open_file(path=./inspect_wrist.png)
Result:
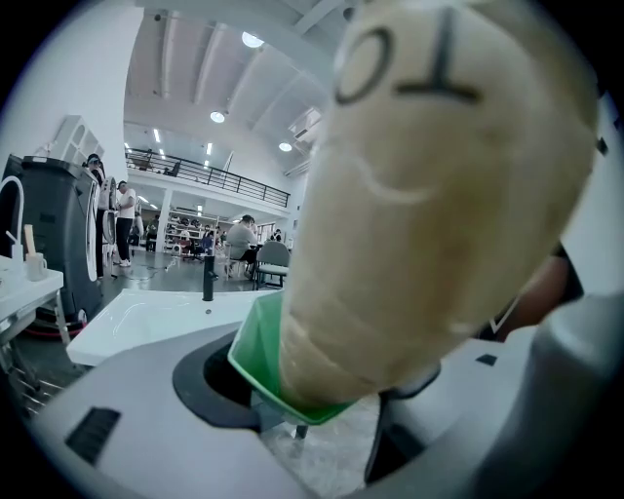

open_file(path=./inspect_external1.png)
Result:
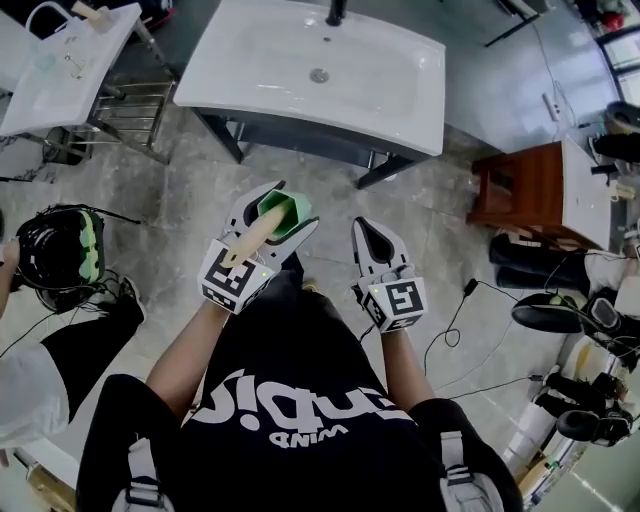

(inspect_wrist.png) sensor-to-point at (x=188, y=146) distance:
3.63 metres
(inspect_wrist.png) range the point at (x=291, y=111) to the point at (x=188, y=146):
3.74 metres
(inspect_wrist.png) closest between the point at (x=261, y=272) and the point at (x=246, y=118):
the point at (x=261, y=272)
